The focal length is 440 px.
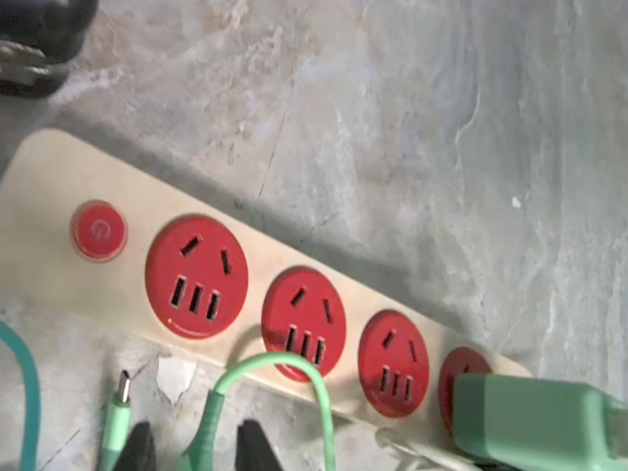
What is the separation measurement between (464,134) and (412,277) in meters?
0.103

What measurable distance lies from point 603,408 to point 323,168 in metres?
0.128

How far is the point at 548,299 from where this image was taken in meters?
0.338

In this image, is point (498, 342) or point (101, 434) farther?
point (498, 342)

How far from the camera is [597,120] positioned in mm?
428

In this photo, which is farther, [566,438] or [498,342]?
[498,342]

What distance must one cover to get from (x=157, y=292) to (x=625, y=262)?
388 millimetres

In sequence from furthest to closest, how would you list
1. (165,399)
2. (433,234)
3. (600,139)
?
1. (600,139)
2. (433,234)
3. (165,399)

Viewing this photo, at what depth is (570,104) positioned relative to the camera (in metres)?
0.403

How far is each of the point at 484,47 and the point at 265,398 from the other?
0.274 metres

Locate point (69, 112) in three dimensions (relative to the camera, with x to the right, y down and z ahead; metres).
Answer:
(-0.092, -0.043, 0.149)

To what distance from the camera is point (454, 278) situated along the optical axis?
11.08 inches

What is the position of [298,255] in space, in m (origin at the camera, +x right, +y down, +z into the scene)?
(-0.008, 0.007, 0.175)

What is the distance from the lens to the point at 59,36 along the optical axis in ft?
0.331

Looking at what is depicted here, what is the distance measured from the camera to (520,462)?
185 mm

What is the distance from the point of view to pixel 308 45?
0.767ft

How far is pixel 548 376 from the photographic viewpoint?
0.323 metres

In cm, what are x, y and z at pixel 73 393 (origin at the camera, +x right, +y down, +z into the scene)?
(-8.0, 5.0, 14.0)

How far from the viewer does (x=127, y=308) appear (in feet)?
0.423

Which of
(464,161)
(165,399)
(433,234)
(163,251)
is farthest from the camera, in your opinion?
(464,161)

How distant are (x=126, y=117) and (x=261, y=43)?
0.083m

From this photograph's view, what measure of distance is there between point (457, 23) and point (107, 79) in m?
0.252

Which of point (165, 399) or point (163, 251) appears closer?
point (163, 251)
